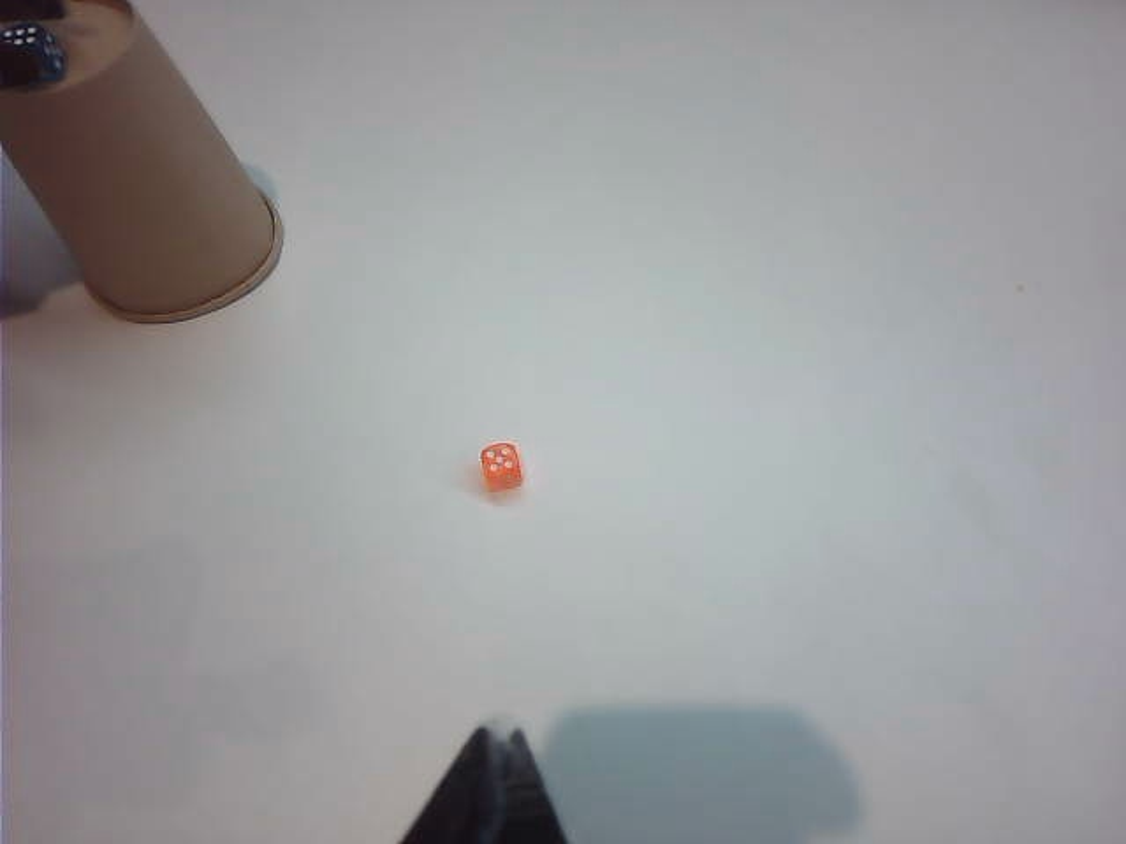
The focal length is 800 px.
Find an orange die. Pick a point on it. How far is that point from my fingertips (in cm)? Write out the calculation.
Where the fingertips would meet: pixel (498, 730), depth ~ 9.6 cm
Orange die: pixel (502, 473), depth ~ 26.0 cm
Forward = object depth - fingertip depth = 26.0 - 9.6 = 16.4 cm
Right of the fingertips ~ -1.4 cm
Down from the fingertips ~ -1.9 cm
Straight-line distance = sqrt(forward**2 + right**2 + down**2) = sqrt(16.4**2 + (-1.4)**2 + (-1.9)**2) = 16.6 cm
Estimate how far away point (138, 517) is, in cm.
26.6
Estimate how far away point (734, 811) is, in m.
0.223
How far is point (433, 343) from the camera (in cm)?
29.7
